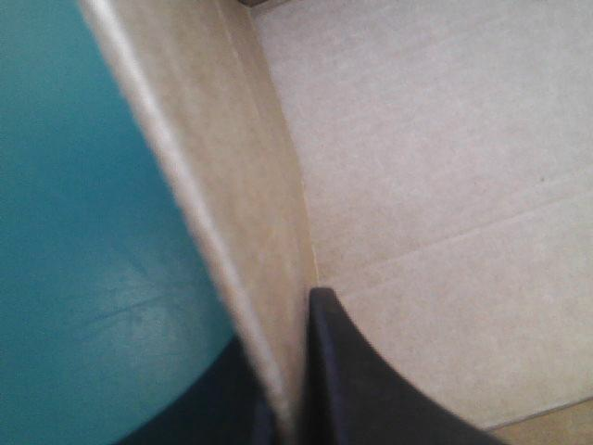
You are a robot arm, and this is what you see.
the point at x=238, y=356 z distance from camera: 8.4 cm.
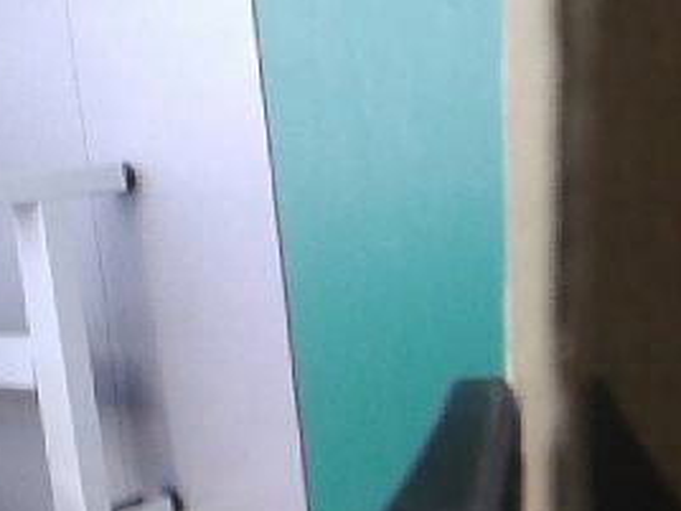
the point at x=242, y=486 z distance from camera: 232.6 cm.
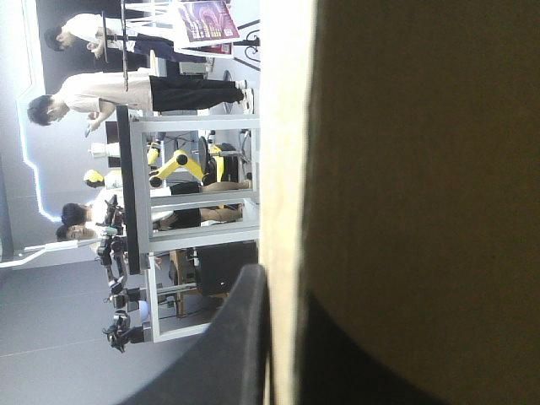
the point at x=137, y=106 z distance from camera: 362.6 cm.
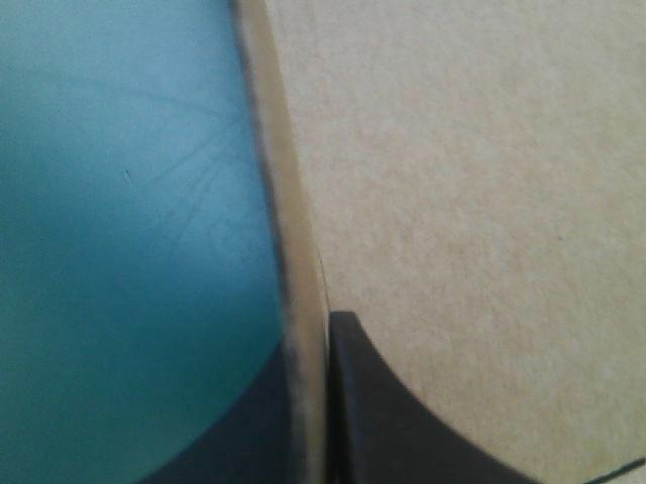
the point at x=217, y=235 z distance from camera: 20.8 cm.
